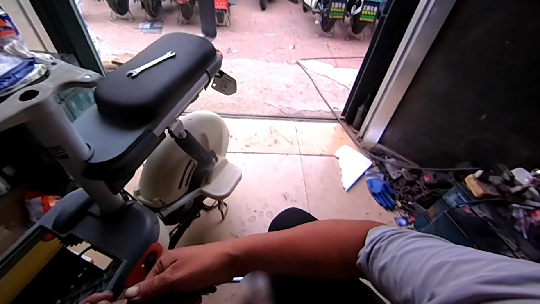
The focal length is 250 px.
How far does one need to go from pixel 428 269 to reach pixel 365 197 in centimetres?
94.0

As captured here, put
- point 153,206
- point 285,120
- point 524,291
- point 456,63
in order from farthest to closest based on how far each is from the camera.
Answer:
point 285,120 → point 456,63 → point 153,206 → point 524,291

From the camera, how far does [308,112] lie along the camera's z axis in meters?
1.60

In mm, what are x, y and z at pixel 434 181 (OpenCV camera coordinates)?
(706, 126, 1073)

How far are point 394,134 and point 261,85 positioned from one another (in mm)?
1035

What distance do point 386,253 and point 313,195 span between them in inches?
31.47

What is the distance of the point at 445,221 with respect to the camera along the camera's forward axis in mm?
761

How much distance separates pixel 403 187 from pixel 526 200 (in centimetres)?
40.5

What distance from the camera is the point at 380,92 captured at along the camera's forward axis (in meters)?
1.20

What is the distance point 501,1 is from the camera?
78.2cm

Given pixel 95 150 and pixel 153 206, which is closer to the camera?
pixel 95 150

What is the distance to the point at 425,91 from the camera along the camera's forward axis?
1.04 metres

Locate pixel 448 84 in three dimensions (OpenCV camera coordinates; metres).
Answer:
(0.689, -0.261, 0.970)

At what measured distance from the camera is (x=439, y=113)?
1043 millimetres

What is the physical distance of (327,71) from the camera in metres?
2.22

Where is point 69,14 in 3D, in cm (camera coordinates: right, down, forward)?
(-88.7, -60.9, 106.6)

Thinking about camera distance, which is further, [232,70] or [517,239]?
[232,70]

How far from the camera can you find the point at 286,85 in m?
1.93

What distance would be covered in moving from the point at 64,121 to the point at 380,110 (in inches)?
47.64

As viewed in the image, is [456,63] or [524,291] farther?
[456,63]

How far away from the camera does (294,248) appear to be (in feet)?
1.22

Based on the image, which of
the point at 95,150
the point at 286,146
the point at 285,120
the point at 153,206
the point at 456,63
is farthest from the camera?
the point at 285,120

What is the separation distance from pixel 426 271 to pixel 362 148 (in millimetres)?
1154
